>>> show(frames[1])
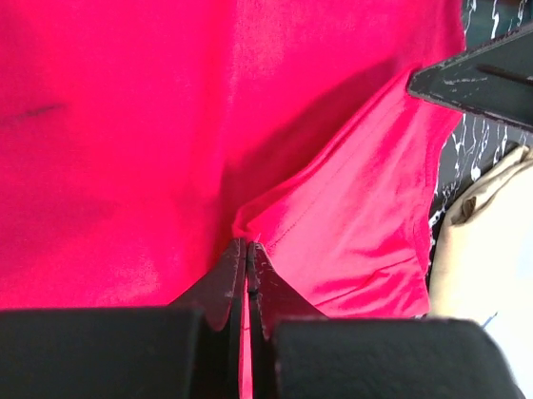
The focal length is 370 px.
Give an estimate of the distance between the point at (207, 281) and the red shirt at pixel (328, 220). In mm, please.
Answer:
149
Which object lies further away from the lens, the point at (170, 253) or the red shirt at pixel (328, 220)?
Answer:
red shirt at pixel (328, 220)
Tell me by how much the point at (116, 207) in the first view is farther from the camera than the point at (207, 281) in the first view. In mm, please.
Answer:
49
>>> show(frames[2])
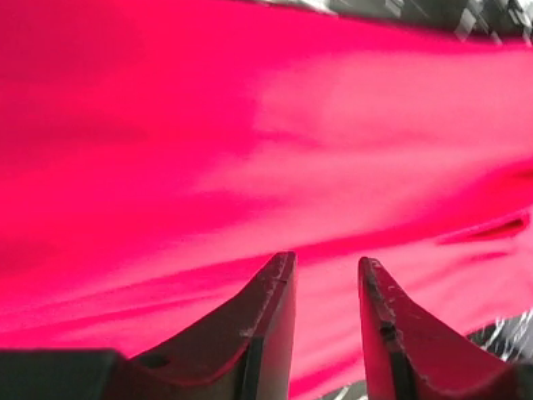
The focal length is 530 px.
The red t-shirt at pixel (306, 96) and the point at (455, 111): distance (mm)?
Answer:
82
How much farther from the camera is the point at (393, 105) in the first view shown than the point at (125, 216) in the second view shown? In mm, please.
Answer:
69
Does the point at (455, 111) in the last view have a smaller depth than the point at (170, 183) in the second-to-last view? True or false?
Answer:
false
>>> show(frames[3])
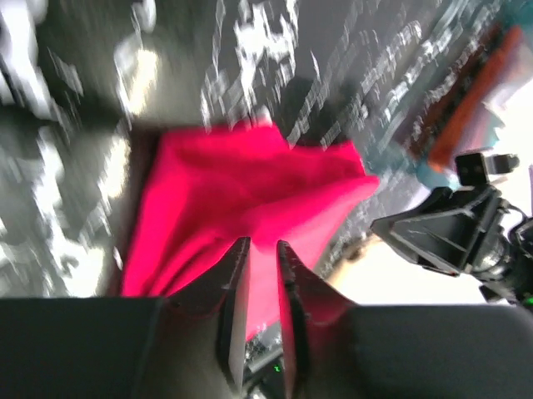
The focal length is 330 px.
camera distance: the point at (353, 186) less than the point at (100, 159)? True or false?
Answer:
false
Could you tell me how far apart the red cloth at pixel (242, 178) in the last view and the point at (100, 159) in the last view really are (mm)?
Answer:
85
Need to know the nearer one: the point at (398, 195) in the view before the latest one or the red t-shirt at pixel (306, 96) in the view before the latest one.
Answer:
red t-shirt at pixel (306, 96) in the view before the latest one
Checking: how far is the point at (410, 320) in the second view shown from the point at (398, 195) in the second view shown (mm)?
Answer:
150
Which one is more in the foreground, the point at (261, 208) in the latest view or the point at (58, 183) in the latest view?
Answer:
point at (58, 183) in the latest view
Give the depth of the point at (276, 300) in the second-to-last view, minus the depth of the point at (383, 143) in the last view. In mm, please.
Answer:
-279
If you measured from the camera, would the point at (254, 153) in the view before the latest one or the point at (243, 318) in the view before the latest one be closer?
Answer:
point at (243, 318) in the view before the latest one
